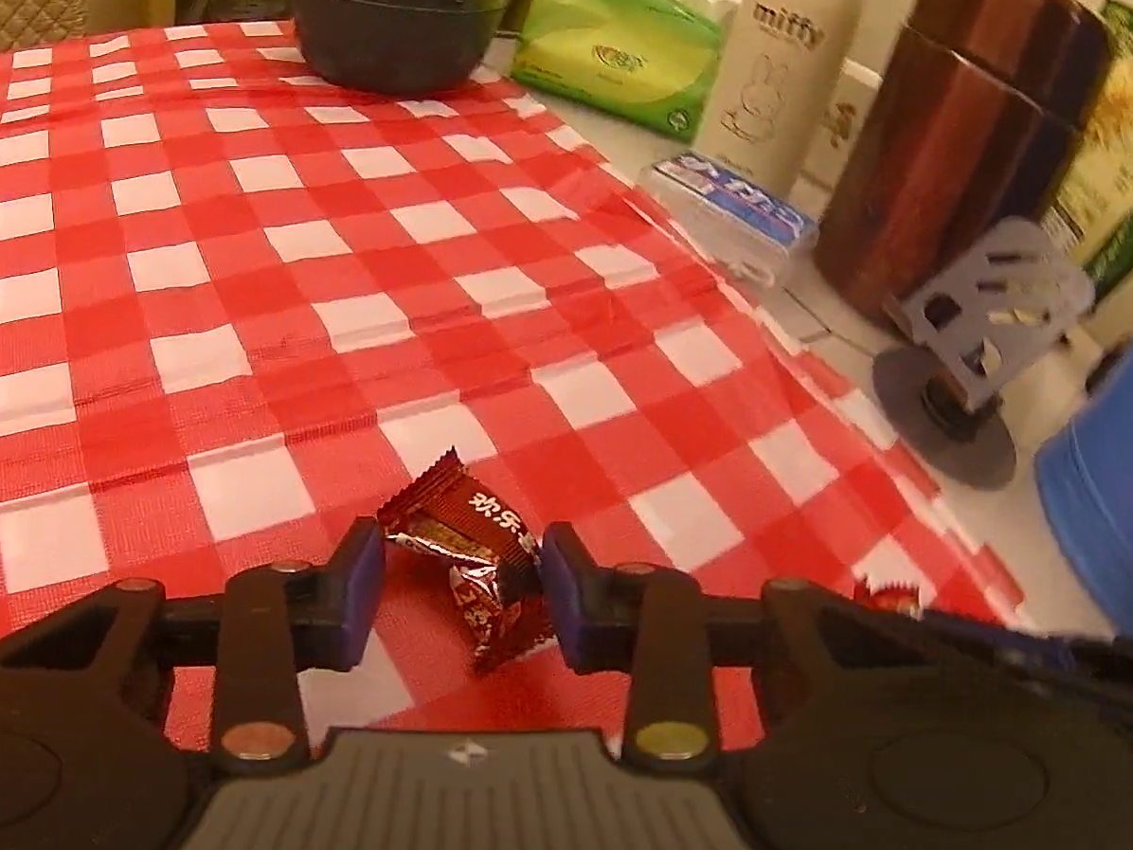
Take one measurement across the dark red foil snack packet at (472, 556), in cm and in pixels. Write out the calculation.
Real size ≈ 4.7 cm
Opposite edges: (420, 477), (533, 646)
Apparent size = √((533 - 420)² + (646 - 477)²) = 203 px
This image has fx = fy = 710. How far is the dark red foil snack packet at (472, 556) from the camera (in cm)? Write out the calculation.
Distance = focal length · real size / apparent size = 710 · 4.7 / 203 = 16.4 cm
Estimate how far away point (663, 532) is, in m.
0.193
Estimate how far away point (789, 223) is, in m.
0.307
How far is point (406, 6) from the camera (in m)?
0.351
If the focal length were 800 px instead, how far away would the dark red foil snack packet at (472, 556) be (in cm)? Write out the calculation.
Distance = focal length · real size / apparent size = 800 · 4.7 / 203 = 18.5 cm
